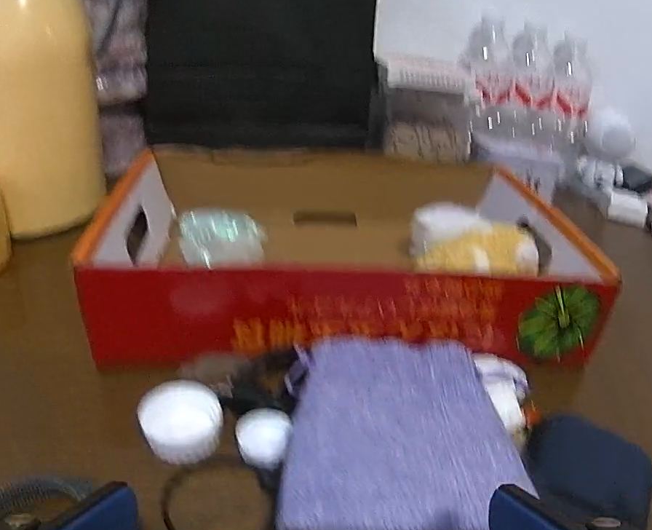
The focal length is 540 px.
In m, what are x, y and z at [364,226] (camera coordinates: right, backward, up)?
(0.037, -0.514, 0.037)

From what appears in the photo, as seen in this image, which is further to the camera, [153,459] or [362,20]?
[362,20]

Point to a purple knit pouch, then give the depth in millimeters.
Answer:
(387, 440), 211 millimeters

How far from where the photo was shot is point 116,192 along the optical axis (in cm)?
36.2

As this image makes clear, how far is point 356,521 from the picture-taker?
17.2 centimetres

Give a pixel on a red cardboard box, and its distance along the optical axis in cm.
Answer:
(343, 309), 29.5 cm

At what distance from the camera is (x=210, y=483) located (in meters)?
0.235

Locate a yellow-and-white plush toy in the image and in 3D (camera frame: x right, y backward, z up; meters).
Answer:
(474, 247), at (0.103, -0.366, 0.014)

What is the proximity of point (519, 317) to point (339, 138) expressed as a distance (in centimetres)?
36.8

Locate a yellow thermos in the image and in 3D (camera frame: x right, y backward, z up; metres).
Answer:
[30,105], at (-0.259, -0.419, 0.154)

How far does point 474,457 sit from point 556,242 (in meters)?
0.237

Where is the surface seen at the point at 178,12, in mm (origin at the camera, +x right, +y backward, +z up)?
(-160, -547, 290)

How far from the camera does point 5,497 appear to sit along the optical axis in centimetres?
19.9

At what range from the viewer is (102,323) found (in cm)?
28.5

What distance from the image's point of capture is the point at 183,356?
302 mm

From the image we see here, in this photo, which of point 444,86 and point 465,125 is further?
point 465,125

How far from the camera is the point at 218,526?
0.703 ft

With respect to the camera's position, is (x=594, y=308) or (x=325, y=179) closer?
(x=594, y=308)

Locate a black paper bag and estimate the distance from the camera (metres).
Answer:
(263, 25), 0.559 metres

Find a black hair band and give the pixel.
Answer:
(216,512)

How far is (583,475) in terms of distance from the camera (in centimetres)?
21.3

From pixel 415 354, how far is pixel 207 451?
0.401 ft

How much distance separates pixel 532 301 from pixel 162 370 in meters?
0.223
